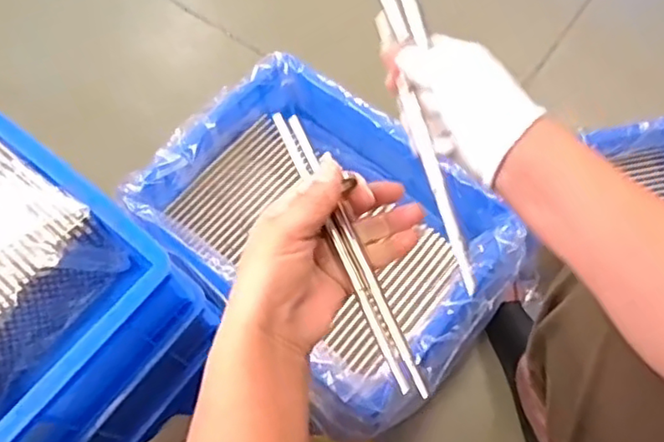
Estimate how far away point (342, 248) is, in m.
0.413
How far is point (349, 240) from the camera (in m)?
0.410
